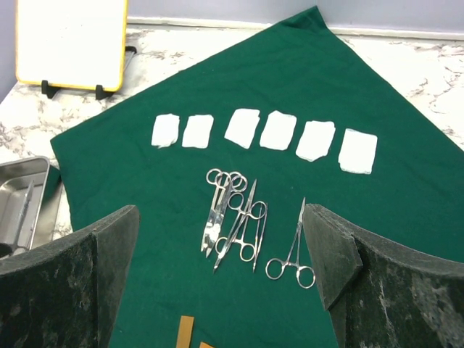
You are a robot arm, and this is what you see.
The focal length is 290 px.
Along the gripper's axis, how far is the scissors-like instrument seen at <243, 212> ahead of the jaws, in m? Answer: 0.151 m
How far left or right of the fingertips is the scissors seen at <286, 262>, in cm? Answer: 8.0 cm right
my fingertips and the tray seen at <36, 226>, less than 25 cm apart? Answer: no
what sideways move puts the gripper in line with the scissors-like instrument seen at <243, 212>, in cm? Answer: 2.5 cm right
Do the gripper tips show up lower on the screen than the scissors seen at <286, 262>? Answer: no
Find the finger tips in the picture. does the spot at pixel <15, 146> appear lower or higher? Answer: higher
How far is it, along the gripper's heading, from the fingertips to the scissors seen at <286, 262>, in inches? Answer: 2.9 in
